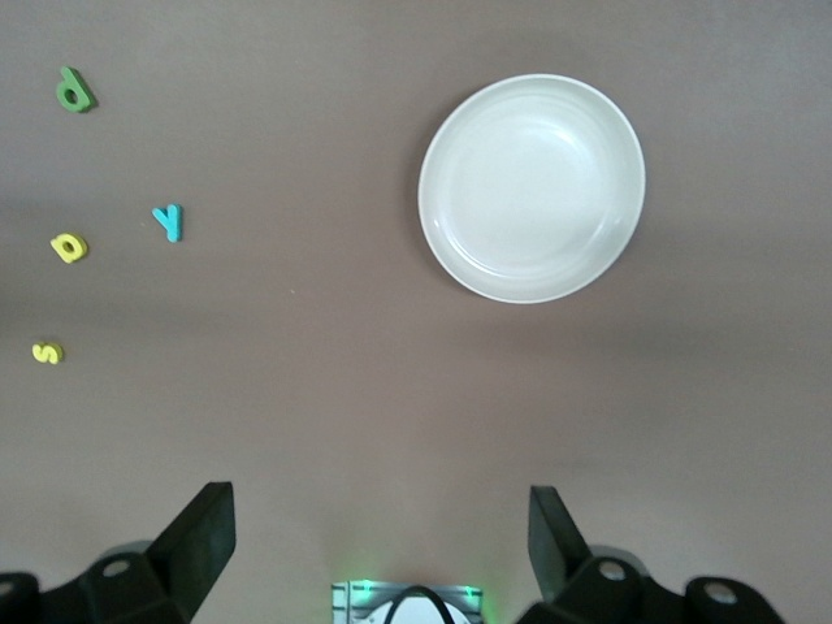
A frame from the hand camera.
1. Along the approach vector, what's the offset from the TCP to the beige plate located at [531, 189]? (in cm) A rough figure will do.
31 cm.
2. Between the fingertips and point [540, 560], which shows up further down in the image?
Point [540, 560].
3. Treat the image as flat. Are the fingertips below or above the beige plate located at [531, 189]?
Below.
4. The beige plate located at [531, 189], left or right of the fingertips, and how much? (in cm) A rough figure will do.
12 cm to the right.
